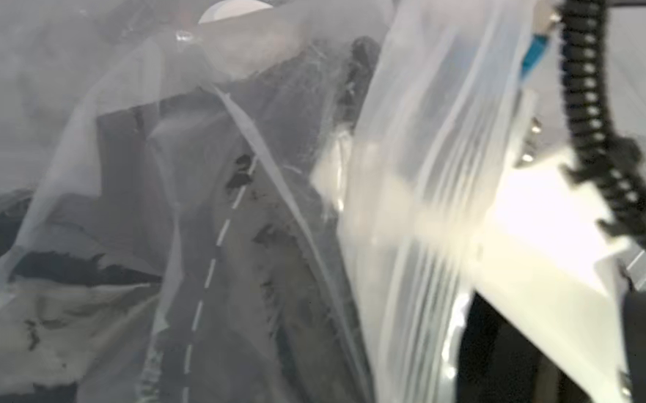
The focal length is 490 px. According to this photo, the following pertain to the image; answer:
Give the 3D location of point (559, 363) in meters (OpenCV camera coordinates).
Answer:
(0.053, 0.034, 0.107)

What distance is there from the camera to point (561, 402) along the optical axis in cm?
11.3

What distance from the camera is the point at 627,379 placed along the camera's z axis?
10.5 cm

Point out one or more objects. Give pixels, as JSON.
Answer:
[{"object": "shirt", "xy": [220, 328]}, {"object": "round white valve", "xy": [234, 12]}]

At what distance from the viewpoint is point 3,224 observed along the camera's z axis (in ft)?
0.81

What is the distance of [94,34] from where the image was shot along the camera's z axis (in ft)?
0.89

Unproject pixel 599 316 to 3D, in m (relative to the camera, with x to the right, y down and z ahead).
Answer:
(0.062, 0.024, 0.106)

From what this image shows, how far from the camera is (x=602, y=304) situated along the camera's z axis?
106 mm

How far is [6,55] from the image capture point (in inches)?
10.28

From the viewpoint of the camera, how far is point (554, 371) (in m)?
0.11

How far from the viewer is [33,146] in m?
0.26
